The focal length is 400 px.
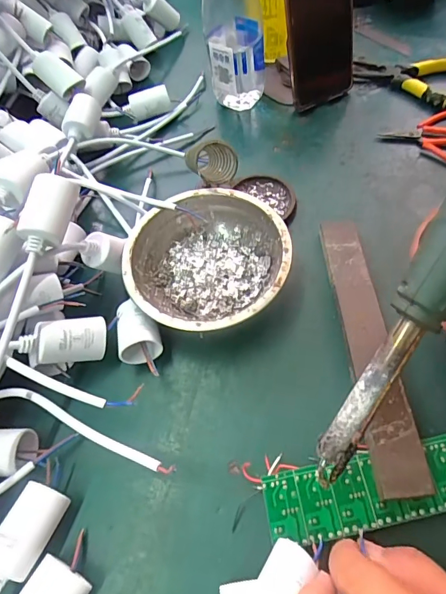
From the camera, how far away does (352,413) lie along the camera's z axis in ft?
0.679

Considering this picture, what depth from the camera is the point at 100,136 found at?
1.270 feet

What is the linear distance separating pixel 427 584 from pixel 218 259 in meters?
0.242

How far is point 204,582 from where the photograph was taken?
25.5 centimetres

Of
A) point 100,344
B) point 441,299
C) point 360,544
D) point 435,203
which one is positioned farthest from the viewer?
point 435,203

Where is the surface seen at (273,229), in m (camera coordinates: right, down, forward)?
(0.042, -0.057, 0.324)

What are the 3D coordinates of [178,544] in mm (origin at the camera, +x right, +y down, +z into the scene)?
(-25, 149, 265)

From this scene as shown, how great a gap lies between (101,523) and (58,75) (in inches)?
15.85

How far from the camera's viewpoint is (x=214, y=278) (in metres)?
0.329

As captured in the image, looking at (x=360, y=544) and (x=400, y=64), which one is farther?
(x=400, y=64)

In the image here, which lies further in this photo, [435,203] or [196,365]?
[435,203]

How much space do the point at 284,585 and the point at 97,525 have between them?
12.6 cm

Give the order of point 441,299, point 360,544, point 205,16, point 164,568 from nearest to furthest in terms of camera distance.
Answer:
1. point 441,299
2. point 360,544
3. point 164,568
4. point 205,16

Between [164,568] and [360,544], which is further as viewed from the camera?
[164,568]

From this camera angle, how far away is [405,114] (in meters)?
0.396

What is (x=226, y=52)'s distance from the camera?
0.376 meters

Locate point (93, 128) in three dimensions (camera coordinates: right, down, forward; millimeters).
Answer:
(-124, -163, 384)

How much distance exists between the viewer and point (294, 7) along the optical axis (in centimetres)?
58.8

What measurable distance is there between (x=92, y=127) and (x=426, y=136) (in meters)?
0.331

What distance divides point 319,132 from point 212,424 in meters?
0.309

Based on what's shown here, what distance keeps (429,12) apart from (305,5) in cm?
21.6

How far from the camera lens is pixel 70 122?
373 millimetres

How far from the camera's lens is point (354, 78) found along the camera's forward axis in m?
0.425
